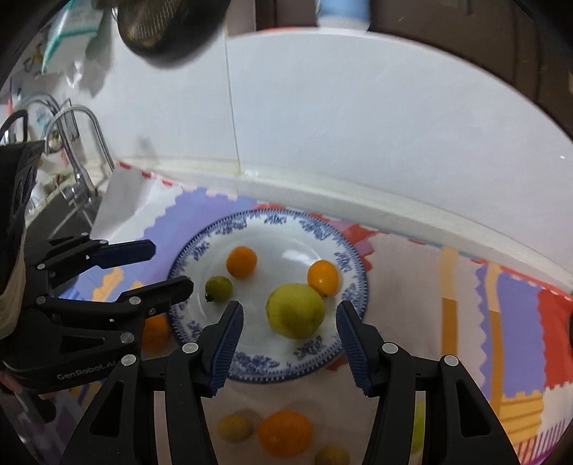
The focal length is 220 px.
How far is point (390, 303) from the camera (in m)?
0.22
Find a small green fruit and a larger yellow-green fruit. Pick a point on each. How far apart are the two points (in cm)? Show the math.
Small green fruit: pixel (218, 289), depth: about 20.5 cm
Larger yellow-green fruit: pixel (295, 311), depth: about 16.8 cm
Difference across the image: about 7.5 cm
Depth difference = 20.5 - 16.8 = 3.7 cm
Total distance = sqrt(difference across the image^2 + depth difference^2) = sqrt(7.5^2 + 3.7^2) = 8.4 cm
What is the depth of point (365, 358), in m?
0.07
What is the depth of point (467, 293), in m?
0.21
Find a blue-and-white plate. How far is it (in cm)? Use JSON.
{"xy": [200, 250], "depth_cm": 25.7}
